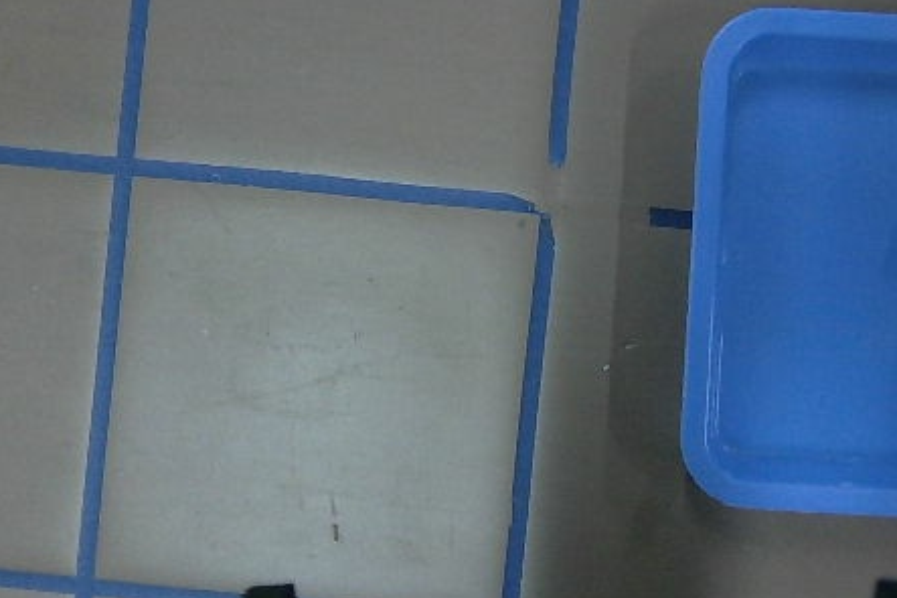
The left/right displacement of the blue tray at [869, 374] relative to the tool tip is 18.5 cm right.
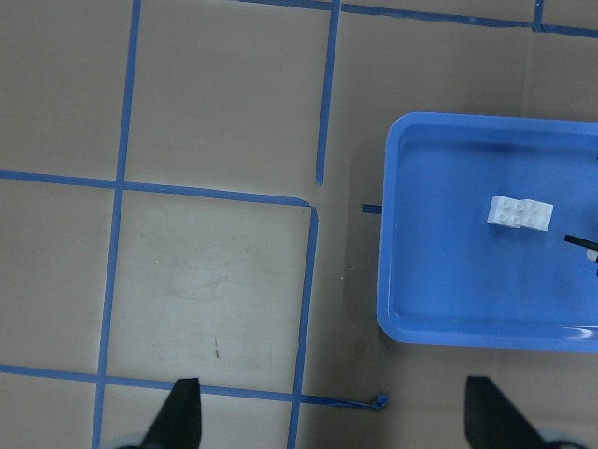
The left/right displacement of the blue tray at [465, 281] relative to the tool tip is 18.7 cm right.
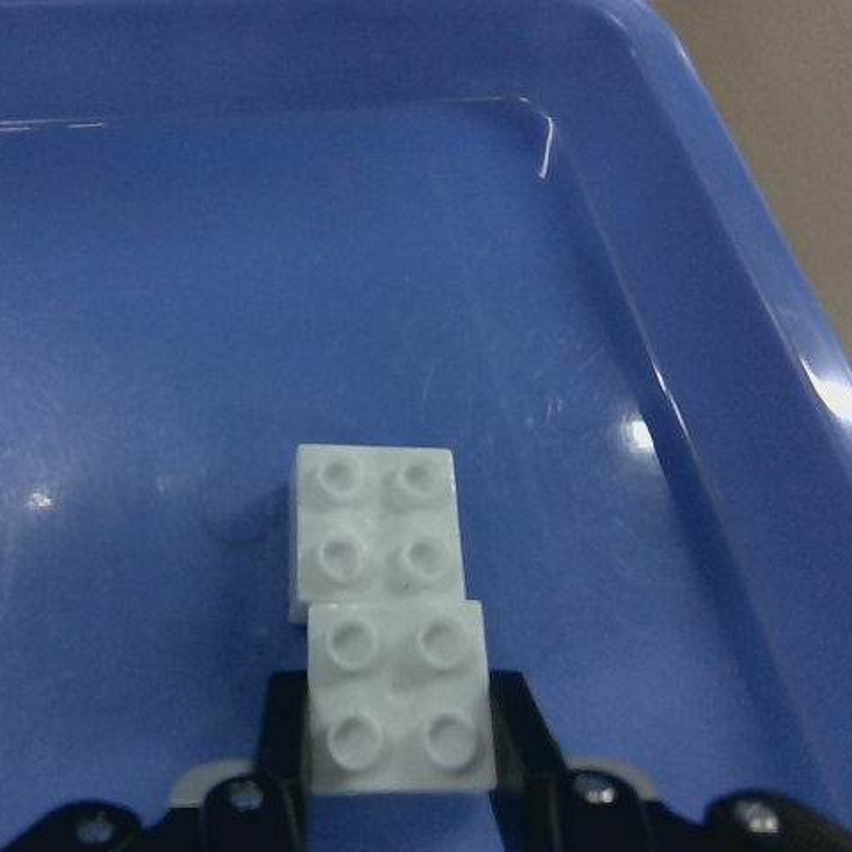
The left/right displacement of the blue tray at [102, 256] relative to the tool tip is 6.9 cm left.
